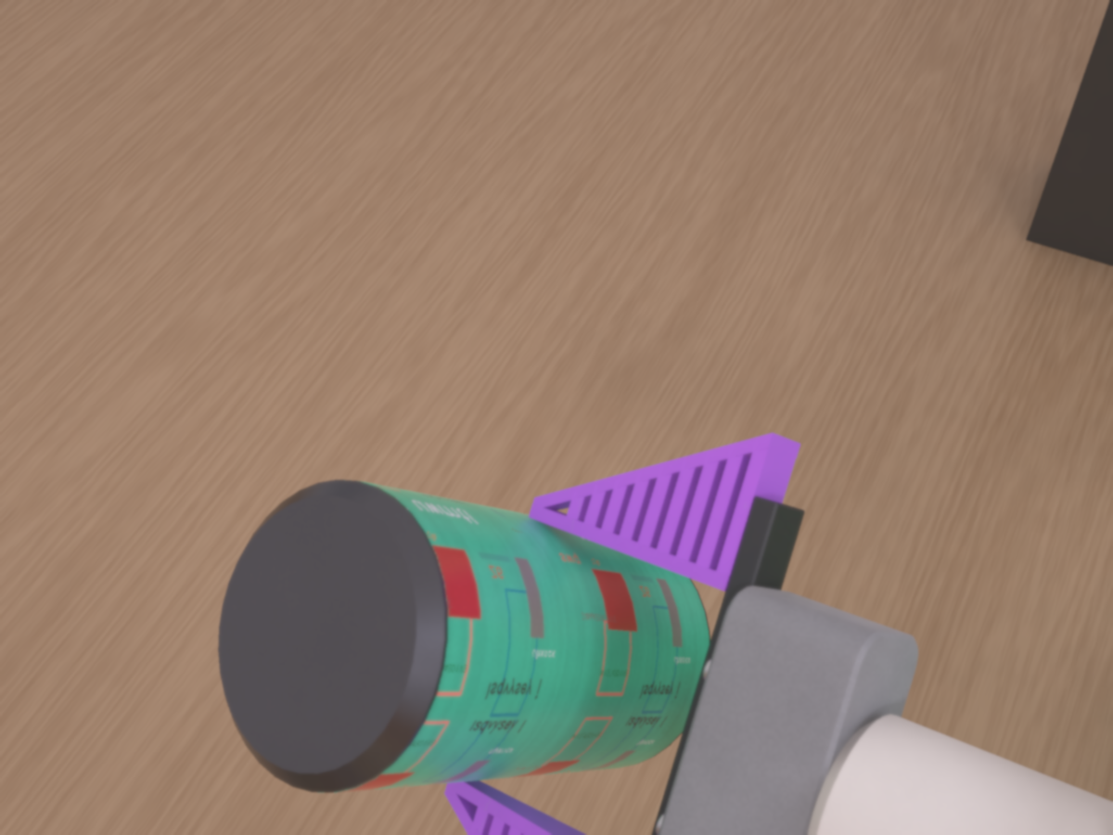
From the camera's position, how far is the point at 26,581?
1.66 m

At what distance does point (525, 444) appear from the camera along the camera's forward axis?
1774 millimetres

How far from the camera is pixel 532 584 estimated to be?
28.5cm

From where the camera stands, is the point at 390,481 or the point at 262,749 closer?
the point at 262,749

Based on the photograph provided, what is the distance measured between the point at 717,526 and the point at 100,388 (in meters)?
1.73

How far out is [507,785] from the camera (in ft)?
4.81

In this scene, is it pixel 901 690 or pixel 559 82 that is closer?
pixel 901 690

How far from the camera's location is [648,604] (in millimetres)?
324

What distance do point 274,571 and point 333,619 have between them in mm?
21

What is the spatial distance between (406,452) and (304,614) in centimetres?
150.9

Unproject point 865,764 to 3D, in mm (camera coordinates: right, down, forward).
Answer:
(59, 66, 243)

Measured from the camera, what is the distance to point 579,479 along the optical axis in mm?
1735

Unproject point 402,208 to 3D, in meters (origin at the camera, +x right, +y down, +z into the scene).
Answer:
(-0.251, -0.342, 2.087)

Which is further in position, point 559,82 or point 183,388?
point 559,82

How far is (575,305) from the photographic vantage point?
193.8 cm

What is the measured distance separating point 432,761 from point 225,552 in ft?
4.83

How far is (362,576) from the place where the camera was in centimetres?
26.4
